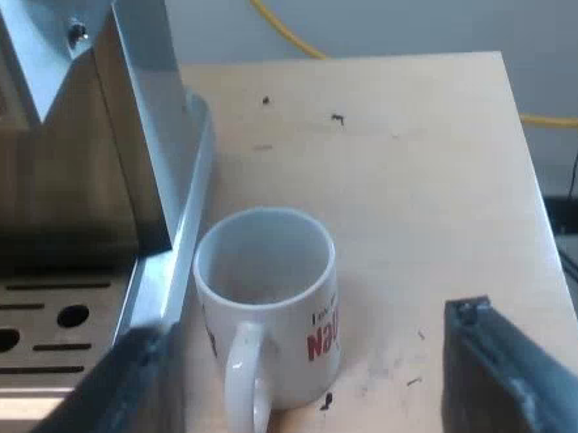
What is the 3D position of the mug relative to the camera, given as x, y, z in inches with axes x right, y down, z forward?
(-0.8, 1.8, 19.7)
